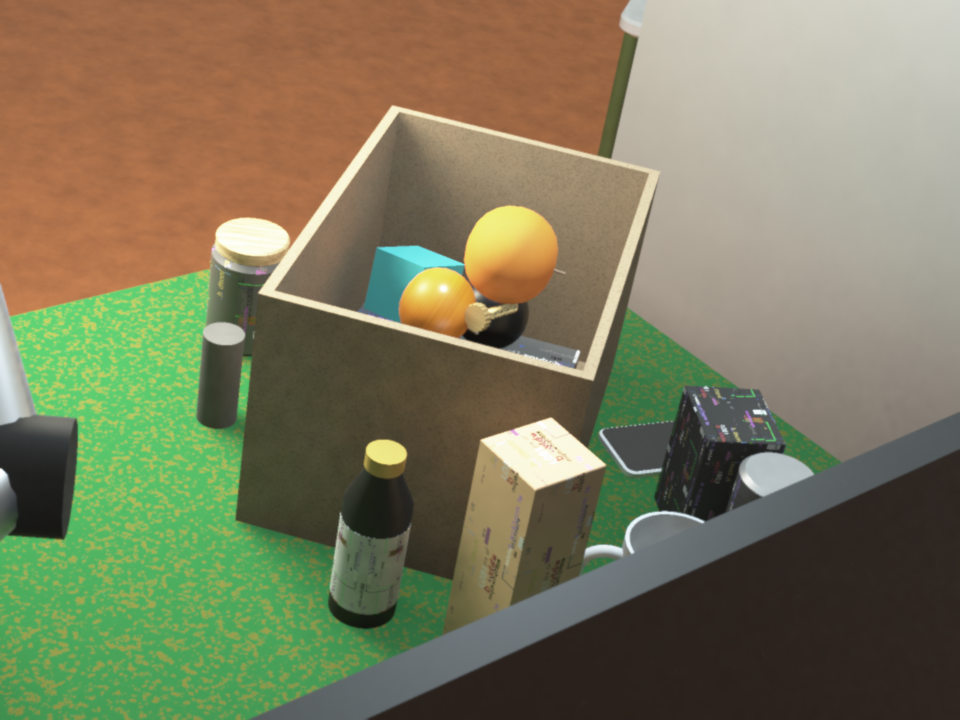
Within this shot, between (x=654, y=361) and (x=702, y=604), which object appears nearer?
(x=702, y=604)

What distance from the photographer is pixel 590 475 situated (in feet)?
3.813

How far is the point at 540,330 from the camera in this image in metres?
1.642

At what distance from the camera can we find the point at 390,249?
149.4 cm

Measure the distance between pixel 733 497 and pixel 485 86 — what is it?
2.627m

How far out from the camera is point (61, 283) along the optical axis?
2857 mm

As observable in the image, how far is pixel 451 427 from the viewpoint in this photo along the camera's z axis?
1.269 meters

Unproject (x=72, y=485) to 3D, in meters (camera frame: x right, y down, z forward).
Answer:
(-0.227, 0.070, 0.925)

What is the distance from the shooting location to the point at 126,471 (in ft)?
4.578

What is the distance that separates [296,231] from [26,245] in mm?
500

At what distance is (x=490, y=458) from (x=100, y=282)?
185.0 cm

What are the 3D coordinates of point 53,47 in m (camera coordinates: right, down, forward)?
(-0.940, -0.689, 3.651)

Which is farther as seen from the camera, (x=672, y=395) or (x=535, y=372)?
(x=672, y=395)

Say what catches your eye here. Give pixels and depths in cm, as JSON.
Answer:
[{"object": "box", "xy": [713, 448], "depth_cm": 135.8}, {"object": "bolt", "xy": [483, 314], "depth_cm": 138.9}]

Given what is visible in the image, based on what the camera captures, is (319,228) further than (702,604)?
Yes

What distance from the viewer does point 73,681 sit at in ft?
3.894

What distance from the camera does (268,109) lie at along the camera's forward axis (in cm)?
356.3

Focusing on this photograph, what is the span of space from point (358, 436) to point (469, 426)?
0.301 feet
